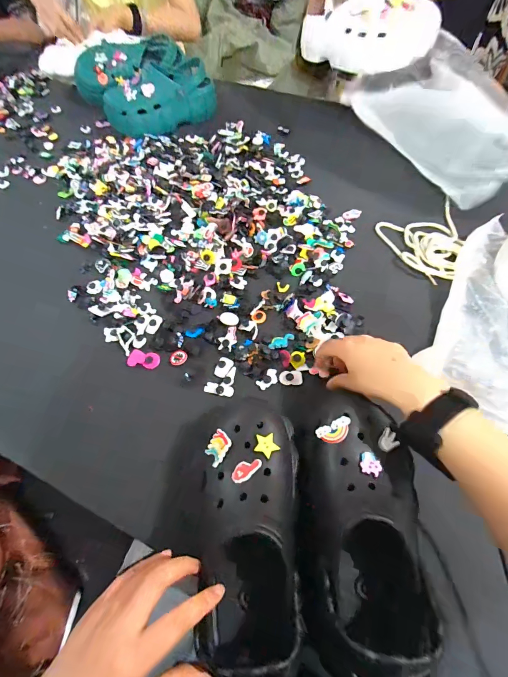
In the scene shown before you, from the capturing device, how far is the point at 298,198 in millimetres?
638

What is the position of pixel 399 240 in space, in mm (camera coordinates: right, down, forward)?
(259, -175, 581)

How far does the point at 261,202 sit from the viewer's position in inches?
25.01

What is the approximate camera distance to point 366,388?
362 millimetres

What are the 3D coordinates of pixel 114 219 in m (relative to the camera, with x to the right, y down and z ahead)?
(-0.267, -0.226, 0.621)

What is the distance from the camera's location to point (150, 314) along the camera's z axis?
0.529 m

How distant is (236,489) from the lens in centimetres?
31.5

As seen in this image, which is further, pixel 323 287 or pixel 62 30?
pixel 62 30

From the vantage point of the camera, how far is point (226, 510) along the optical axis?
0.307 m

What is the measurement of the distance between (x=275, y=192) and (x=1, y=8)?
1639 mm

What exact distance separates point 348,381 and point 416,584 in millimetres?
194

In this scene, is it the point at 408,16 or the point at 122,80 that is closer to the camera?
the point at 408,16

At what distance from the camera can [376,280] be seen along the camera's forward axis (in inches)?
21.34

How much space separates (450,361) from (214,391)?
332mm

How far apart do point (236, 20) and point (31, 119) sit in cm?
159.9

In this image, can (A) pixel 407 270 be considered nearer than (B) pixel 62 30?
Yes

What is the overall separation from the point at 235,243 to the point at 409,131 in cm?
37.5

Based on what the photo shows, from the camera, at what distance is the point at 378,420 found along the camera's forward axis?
0.357 metres

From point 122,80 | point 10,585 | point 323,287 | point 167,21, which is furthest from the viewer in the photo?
point 167,21

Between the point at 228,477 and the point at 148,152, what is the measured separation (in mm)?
663

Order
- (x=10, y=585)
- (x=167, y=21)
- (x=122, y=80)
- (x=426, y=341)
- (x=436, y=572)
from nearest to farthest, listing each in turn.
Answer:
(x=436, y=572) < (x=426, y=341) < (x=10, y=585) < (x=122, y=80) < (x=167, y=21)

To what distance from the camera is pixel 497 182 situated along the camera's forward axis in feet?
1.756

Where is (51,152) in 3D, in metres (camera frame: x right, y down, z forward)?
(-0.475, -0.435, 0.764)
